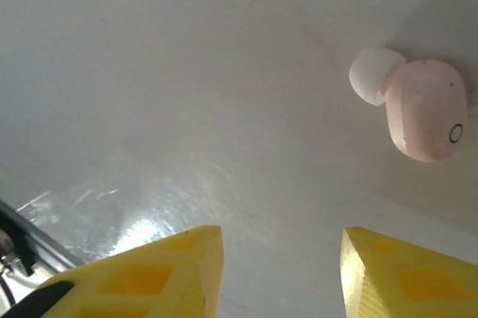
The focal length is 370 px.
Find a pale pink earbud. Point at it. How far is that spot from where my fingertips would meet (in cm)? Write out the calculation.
Where the fingertips would meet: at (282, 243), depth ≈ 9.4 cm
Pale pink earbud: at (423, 93), depth ≈ 7.4 cm
Ahead = object depth − fingertip depth = 7.4 − 9.4 = -2.0 cm
Right of the fingertips ≈ 2.8 cm
Down from the fingertips ≈ -3.8 cm
Distance = √(ahead² + right² + down²) = √((-2.0)² + 2.8² + (-3.8)²) = 5.1 cm
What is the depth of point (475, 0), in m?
0.068
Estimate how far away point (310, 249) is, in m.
0.127
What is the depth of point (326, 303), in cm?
13.7
